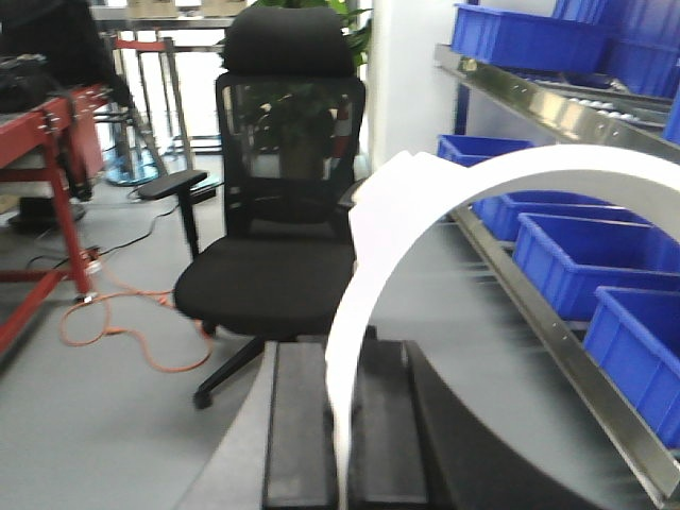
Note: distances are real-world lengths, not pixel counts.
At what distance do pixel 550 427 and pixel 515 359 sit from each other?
0.289 metres

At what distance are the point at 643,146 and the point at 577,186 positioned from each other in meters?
0.992

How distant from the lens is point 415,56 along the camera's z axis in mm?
2483

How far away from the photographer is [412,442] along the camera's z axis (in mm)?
82

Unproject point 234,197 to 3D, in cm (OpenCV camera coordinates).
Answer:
(-32.9, -13.3, 166.1)

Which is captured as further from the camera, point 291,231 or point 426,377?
point 291,231

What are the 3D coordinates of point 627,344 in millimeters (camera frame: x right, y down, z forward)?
(615, 225, 1127)

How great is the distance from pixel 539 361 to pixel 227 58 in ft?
4.571

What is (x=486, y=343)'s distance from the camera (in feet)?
6.025

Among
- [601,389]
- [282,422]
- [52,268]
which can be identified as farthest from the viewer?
[52,268]

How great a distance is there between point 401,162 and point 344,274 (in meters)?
1.216

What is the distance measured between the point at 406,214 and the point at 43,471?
155.1cm

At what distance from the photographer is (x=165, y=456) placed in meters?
1.392

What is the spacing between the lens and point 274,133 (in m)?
1.670

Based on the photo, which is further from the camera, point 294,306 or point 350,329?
point 294,306

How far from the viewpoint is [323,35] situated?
1462 mm

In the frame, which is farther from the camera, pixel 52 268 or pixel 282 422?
pixel 52 268

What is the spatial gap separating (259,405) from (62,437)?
1613 millimetres

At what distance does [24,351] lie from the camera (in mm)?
1710

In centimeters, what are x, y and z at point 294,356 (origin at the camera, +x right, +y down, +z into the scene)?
(-0.8, 2.2, 10.0)

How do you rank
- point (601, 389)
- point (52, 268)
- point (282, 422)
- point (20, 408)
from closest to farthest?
point (282, 422) → point (601, 389) → point (20, 408) → point (52, 268)

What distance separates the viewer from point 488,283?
2197mm

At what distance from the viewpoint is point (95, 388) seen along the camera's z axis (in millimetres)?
1589
